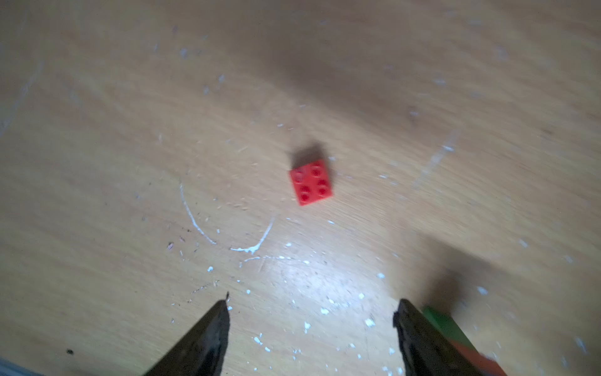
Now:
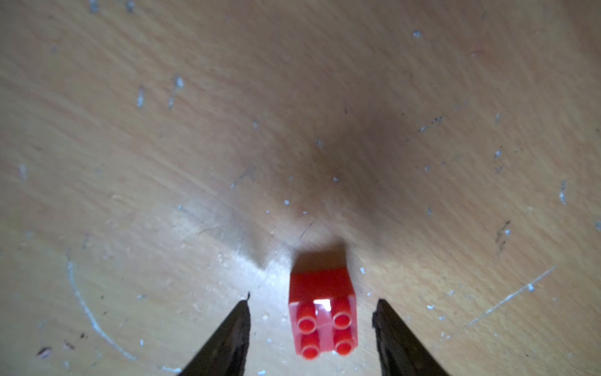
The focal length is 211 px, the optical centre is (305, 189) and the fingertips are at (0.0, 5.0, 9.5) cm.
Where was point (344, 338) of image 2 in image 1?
[320, 185]
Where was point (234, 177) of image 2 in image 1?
[252, 117]
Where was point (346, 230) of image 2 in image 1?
[315, 134]
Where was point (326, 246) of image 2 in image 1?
[306, 147]
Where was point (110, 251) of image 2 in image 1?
[198, 173]
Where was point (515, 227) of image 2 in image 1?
[419, 109]
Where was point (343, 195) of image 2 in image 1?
[309, 114]
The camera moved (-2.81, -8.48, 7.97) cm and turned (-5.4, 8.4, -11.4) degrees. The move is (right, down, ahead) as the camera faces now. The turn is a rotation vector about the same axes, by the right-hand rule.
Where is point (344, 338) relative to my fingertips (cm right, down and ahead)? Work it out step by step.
Same point in image 1: (320, 185)
Lens distortion: small
With the camera's turn undone = (320, 185) rotated by (5.4, -8.4, 11.4) degrees = (292, 165)
Disparity in y = 165 - 338 = -173 px
Pixels from centre = 165 - 189 = -24 px
Depth = (focal length × move down - pixels from centre × move ahead) / disparity = (211 × (-8.48) - (-24) × 7.97) / (-173) = (-1789.28 - (-191.28)) / (-173) = -1598 / (-173) = 9.2 cm
Right of the camera ≈ 1.7 cm
Down from the camera ≈ 6.2 cm
From the fingertips = (right, down, depth) - fingertips = (1.7, 6.2, 9.2) - (0.0, 5.0, 9.5) = (1.7, 1.2, -0.3) cm
Would the fingertips close on that exact spot? yes
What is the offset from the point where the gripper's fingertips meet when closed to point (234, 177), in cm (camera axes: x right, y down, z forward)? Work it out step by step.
Same point in image 1: (252, 117)
Lens distortion: small
With the camera's turn undone = (252, 117) rotated by (5.4, -8.4, 11.4) degrees = (234, 77)
Disparity in y = 77 - 177 = -100 px
Pixels from centre = 77 - 189 = -112 px
Depth = (focal length × move down - pixels from centre × move ahead) / disparity = (211 × (-8.48) - (-112) × 7.97) / (-100) = (-1789.28 - (-892.64)) / (-100) = -896.64 / (-100) = 9.0 cm
Right of the camera = (x - centre x) × depth / focal length = (234 - 305) × 9.0 / 211 = -3.0 cm
Down from the camera = (y - centre y) × depth / focal length = (177 - 189) × 9.0 / 211 = -0.5 cm
From the fingertips = (right, down, depth) - fingertips = (-3.0, -0.5, 9.0) - (0.0, 5.0, 9.5) = (-3.0, -5.5, -0.5) cm
Would the fingertips close on that exact spot? no
